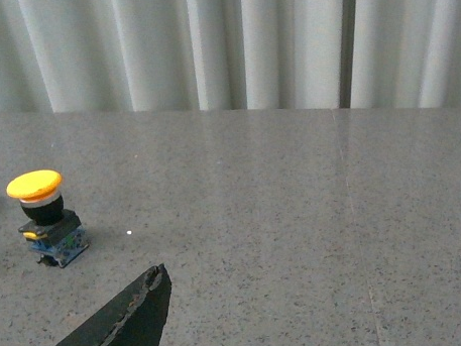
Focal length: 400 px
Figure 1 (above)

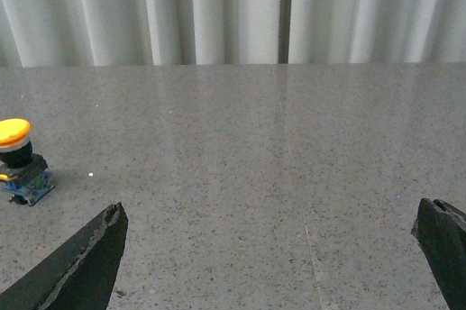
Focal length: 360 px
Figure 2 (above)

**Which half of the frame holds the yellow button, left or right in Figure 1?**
left

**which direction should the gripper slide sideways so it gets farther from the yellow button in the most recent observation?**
right

